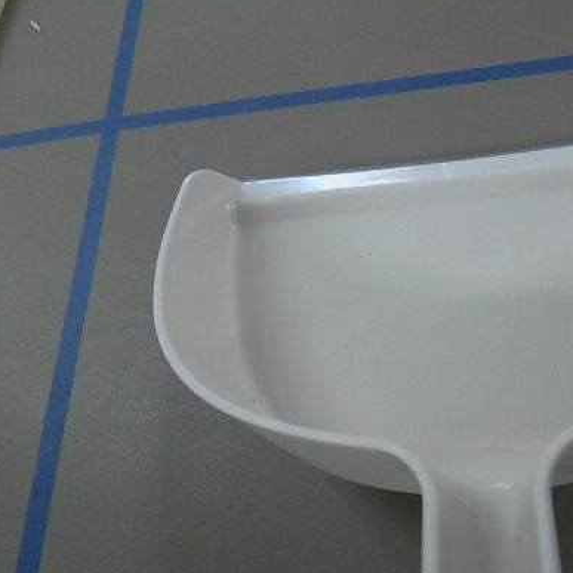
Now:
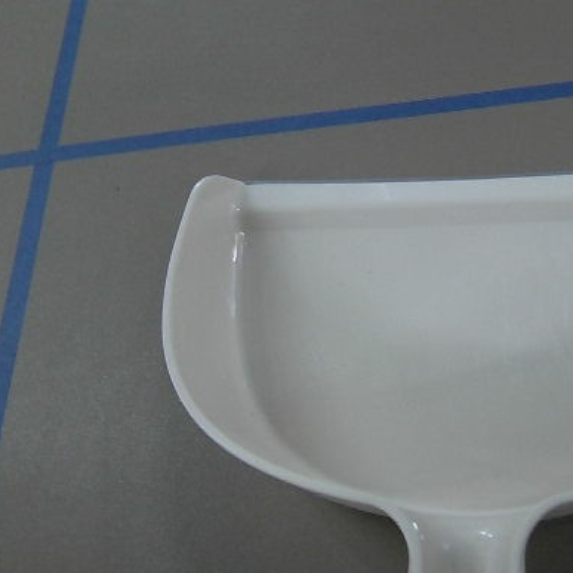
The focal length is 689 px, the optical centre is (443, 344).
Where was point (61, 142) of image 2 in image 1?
[125, 112]
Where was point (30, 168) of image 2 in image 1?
[97, 135]
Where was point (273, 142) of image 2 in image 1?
[318, 111]
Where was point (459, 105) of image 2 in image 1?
[491, 75]
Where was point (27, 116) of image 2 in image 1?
[93, 89]
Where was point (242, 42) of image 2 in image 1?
[289, 18]
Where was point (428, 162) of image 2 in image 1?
[462, 127]
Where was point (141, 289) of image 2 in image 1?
hidden
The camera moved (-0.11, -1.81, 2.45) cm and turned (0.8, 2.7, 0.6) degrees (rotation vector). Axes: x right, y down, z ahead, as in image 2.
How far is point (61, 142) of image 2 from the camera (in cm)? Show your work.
Match in image 1: (125, 112)
Lens distortion: small
Corrected for the turn = (125, 112) rotated by (-0.8, -2.7, -0.6) degrees = (84, 121)
Disparity in x = 84 − 61 = 23 px
Pixels from centre = 84 − 443 = -359 px
Depth = (focal length × move right − pixels from centre × move ahead) / disparity = (689 × (-0.11) − (-359) × 2.45) / 23 = (-75.79 − (-879.55)) / 23 = 803.76 / 23 = 34.9 cm
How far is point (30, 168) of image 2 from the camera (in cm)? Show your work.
Match in image 1: (97, 135)
Lens distortion: small
Corrected for the turn = (97, 135) rotated by (-0.8, -2.7, -0.6) degrees = (55, 144)
Disparity in x = 55 − 30 = 25 px
Pixels from centre = 55 − 443 = -388 px
Depth = (focal length × move right − pixels from centre × move ahead) / disparity = (689 × (-0.11) − (-388) × 2.45) / 25 = (-75.79 − (-950.6)) / 25 = 874.81 / 25 = 35.0 cm
